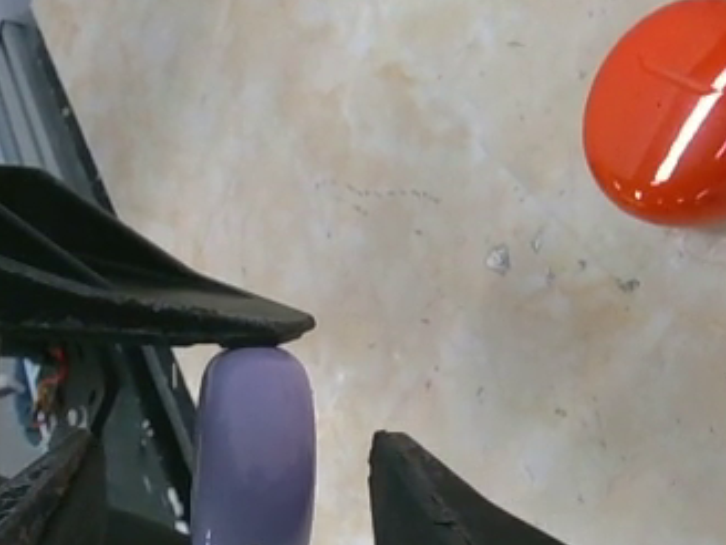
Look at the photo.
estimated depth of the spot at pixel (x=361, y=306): 0.303 metres
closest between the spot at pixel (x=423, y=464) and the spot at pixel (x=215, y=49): the spot at pixel (x=423, y=464)
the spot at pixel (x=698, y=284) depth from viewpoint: 0.207 metres
